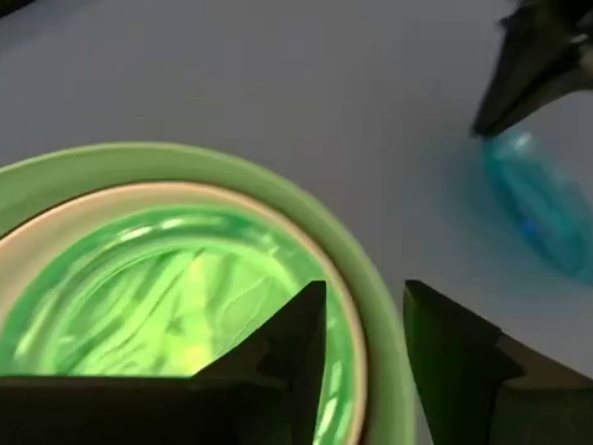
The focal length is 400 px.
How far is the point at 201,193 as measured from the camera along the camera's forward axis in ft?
0.748

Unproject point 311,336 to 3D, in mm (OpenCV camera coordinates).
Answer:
(3, 21, 74)

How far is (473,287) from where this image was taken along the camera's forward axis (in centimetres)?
28.2

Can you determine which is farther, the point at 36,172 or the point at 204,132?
the point at 204,132

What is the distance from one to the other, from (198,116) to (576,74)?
0.257 metres

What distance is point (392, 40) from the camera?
391 mm

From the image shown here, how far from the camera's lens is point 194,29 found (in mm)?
341

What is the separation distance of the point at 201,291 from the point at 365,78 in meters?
0.244

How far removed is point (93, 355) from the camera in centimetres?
19.1

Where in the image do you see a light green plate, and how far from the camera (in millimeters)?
(347,266), 231 millimeters

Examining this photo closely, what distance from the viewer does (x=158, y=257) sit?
0.716 feet

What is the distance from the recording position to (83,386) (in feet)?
0.119

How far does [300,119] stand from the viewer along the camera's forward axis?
320mm

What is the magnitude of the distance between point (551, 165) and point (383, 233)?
197 mm

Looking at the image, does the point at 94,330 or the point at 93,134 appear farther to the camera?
the point at 93,134

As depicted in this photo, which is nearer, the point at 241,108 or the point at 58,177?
the point at 58,177

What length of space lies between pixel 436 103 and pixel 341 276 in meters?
0.219

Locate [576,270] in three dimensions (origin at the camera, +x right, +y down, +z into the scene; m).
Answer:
(0.217, 0.037, 0.292)

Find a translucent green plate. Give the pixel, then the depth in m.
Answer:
(174, 309), 0.211 m
